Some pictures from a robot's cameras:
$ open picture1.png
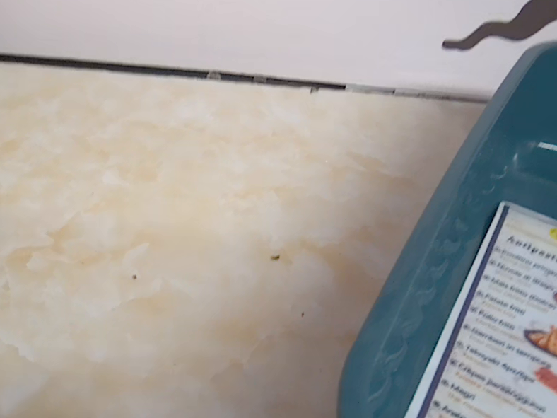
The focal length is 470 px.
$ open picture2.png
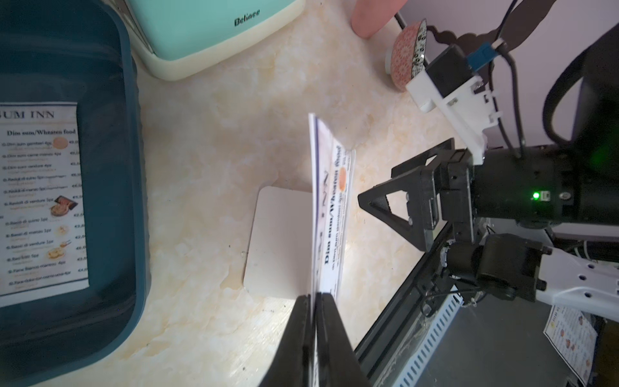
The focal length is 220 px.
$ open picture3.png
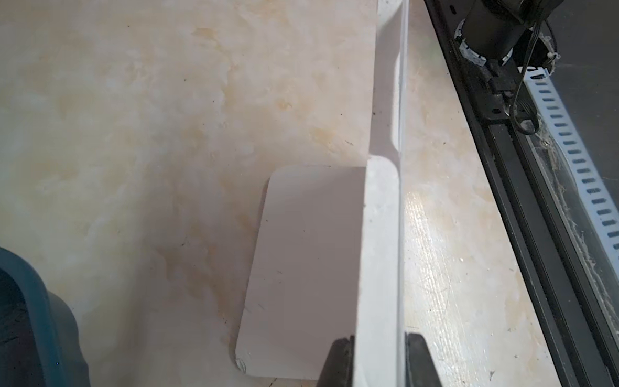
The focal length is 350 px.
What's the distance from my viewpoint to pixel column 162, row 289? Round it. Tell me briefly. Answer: The camera is 11 inches from pixel column 162, row 289.
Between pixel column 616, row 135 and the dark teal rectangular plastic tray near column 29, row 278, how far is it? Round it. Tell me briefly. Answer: They're about 21 inches apart.
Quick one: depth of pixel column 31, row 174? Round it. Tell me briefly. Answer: About 12 inches from the camera.
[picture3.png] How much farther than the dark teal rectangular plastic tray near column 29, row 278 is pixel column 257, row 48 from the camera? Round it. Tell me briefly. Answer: Approximately 6 inches.
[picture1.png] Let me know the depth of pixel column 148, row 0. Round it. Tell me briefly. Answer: Roughly 16 inches from the viewpoint.
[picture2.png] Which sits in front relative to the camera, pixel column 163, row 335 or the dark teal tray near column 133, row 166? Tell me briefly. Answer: The dark teal tray near column 133, row 166 sits closer.
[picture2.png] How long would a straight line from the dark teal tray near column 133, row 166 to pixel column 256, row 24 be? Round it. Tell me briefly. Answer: Best guess: 10 inches.
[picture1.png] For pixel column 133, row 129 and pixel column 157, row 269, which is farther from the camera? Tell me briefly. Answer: That's pixel column 133, row 129.
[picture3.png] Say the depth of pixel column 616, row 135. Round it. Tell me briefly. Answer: It's about 14 inches away.
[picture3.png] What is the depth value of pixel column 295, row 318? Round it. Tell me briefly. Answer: About 11 inches.
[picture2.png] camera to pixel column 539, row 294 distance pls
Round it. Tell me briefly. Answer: Close to 12 inches.
